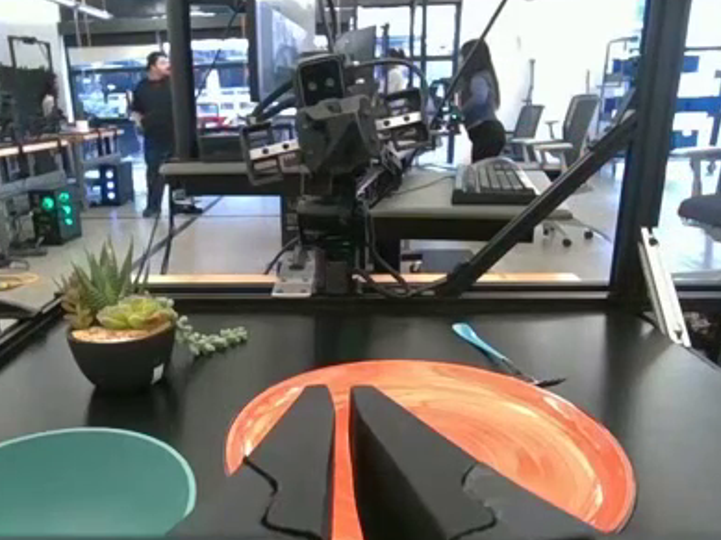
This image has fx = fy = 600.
Q1. Does reaching the plate seen at x=519, y=427 mean moving the hand left or right?
A1. Right

Q2. In this picture, how far from the camera is the plate seen at x=519, y=427 in mm?
A2. Approximately 452 millimetres

